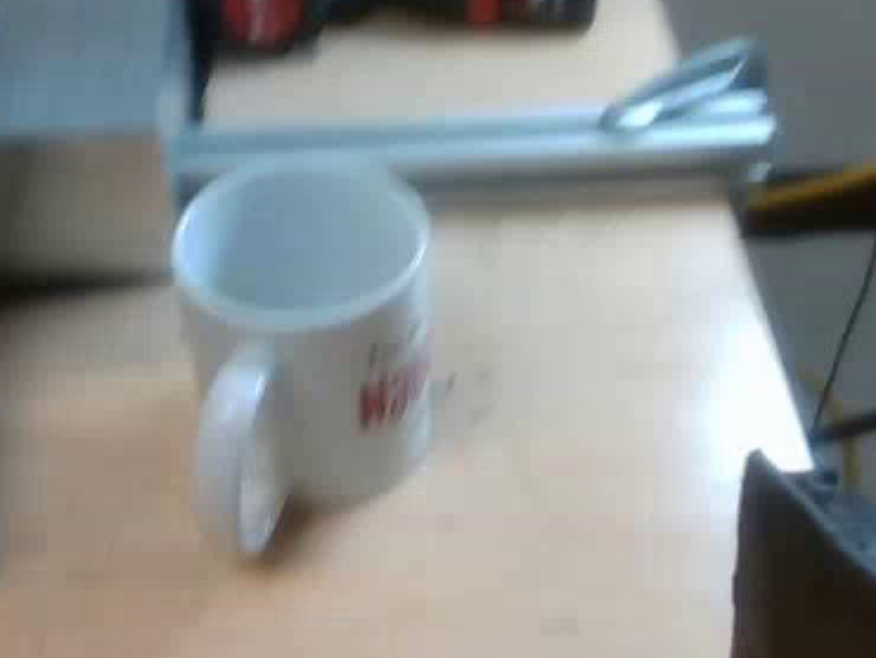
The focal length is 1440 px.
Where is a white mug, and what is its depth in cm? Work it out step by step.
Pixel: (301, 268)
Endpoints: (301, 157), (301, 498)
Apparent span = 498 - 157 = 341 px
Actual span ≈ 11.4 cm
Depth = focal length × actual span / apparent span = 1440 × 11.4 / 341 = 48.1 cm
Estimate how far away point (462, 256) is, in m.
0.578
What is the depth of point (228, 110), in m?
0.663
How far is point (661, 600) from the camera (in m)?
0.452
